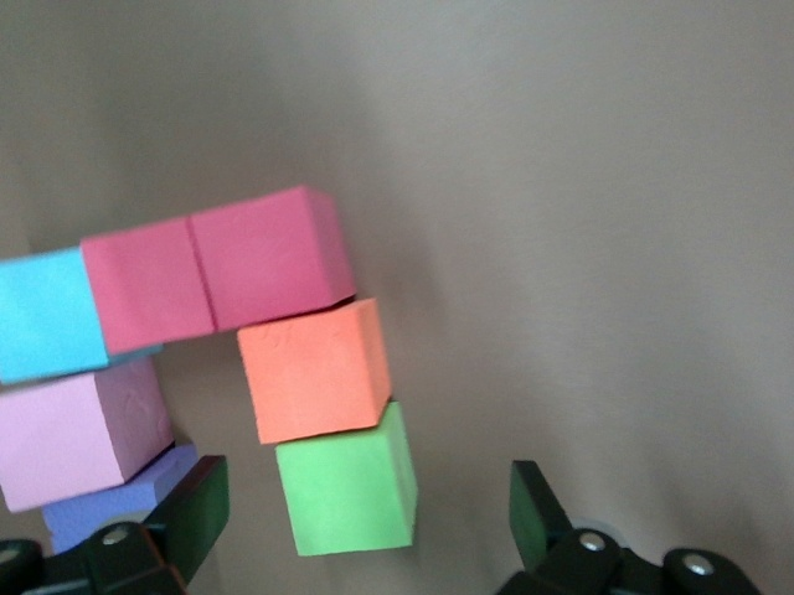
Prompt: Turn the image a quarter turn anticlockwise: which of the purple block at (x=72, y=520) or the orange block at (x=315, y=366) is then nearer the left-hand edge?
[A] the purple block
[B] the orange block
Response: B

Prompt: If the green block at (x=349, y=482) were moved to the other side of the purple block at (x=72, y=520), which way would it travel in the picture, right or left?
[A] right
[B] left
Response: B

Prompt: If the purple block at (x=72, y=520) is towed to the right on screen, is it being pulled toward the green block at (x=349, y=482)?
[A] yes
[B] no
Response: A

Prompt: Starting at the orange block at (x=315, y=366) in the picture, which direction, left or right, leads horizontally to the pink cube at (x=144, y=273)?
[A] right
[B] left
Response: B

